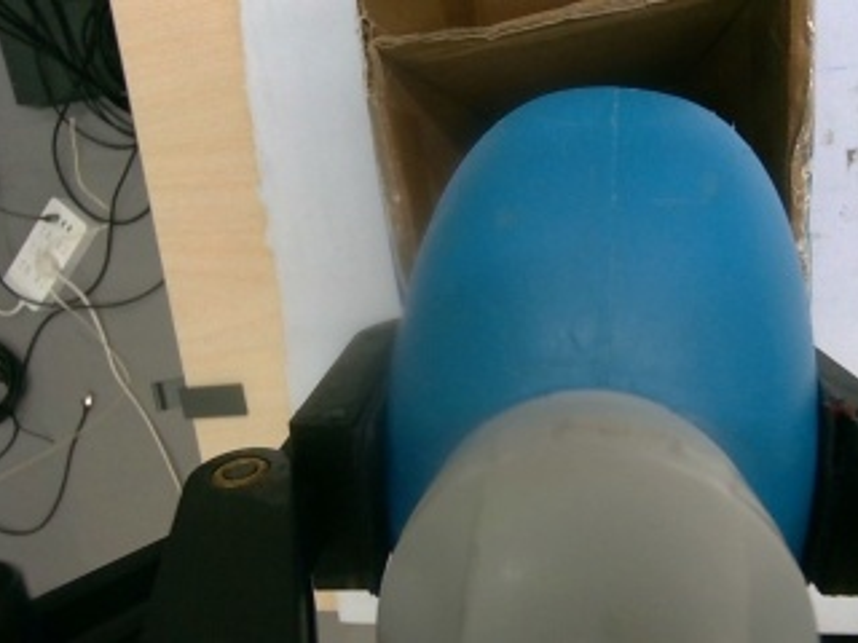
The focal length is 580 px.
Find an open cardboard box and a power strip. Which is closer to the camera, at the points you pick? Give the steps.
Open cardboard box: pixel (416, 81), depth ~ 15.8 cm
Power strip: pixel (44, 247), depth ~ 110.0 cm
Compare the depths: 15.8 < 110.0
Closer to the camera: open cardboard box
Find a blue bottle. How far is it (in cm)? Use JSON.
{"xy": [604, 255], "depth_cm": 7.4}
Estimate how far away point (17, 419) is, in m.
1.185
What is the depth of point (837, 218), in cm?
27.8
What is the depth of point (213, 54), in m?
0.322
